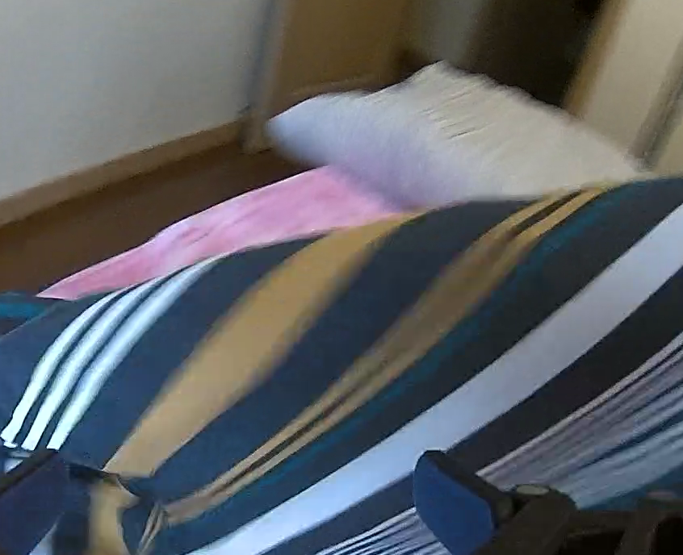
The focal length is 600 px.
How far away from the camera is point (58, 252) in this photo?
132.7cm

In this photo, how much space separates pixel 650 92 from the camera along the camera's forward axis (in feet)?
6.507

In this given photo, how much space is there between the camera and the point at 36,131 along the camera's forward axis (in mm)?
1302

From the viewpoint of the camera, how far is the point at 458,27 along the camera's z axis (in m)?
2.959

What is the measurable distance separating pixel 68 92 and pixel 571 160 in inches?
45.10

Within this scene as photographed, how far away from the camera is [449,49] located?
3.029 meters

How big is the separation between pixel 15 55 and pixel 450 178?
0.987 m

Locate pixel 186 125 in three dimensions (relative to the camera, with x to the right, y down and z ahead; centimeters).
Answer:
(-46.5, -47.3, 176.0)

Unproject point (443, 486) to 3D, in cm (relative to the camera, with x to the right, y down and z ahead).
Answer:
(2.3, 4.4, 12.1)

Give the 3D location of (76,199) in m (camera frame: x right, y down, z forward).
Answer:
(-0.705, -0.218, 1.494)

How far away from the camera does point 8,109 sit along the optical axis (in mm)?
1192

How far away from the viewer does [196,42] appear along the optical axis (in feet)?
5.240

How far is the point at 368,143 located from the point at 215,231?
0.944 ft

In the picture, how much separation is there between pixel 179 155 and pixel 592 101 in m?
1.569

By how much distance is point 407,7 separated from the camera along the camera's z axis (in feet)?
7.818

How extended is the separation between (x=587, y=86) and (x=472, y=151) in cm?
163.6

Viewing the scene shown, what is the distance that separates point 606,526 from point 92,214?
156.2 cm

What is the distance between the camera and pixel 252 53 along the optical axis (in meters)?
1.828
